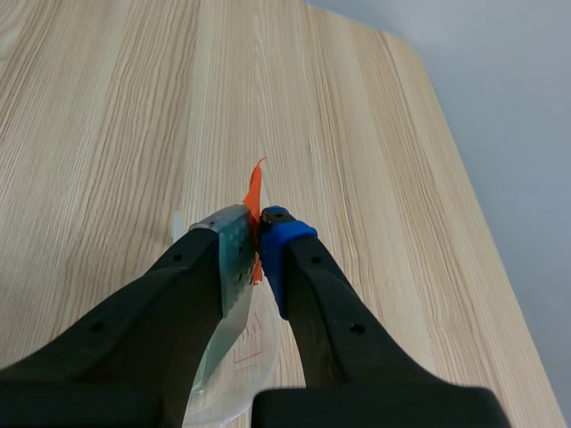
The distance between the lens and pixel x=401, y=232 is 15.8 inches.
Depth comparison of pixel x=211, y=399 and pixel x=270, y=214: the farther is pixel x=211, y=399.
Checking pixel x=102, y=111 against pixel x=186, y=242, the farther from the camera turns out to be pixel x=102, y=111.
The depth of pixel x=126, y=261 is 10.9 inches.
